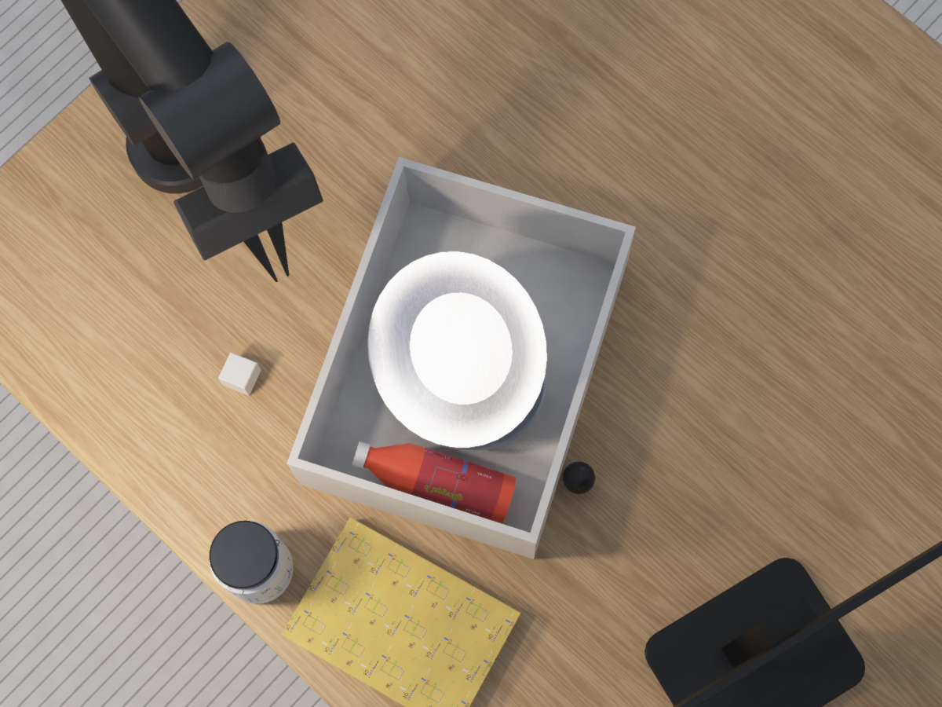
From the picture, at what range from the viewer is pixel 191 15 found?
2.049 meters

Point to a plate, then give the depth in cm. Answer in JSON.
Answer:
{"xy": [457, 349], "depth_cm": 180.3}

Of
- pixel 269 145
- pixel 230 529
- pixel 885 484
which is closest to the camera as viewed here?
pixel 230 529

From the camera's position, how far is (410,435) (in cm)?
187.9

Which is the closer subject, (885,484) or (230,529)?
(230,529)

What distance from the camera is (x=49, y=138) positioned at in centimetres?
200.3

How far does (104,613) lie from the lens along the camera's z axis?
106.50 inches

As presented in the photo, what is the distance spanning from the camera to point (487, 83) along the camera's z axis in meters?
2.013

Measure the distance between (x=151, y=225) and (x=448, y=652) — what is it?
2.194ft

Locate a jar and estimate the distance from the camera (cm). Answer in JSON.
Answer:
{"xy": [250, 562], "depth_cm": 172.2}

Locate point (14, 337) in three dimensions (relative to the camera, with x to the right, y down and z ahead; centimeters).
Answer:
(-57.7, -2.0, 192.8)

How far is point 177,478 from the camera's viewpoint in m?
1.873

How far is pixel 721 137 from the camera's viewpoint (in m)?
1.985

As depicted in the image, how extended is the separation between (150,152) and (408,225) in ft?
1.114

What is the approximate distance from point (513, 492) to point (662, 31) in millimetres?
653

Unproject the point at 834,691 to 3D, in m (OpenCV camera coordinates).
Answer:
(0.424, 0.394, 1.777)

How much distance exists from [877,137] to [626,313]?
40.8 centimetres

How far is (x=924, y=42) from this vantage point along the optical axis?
2.017 m

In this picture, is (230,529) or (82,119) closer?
(230,529)
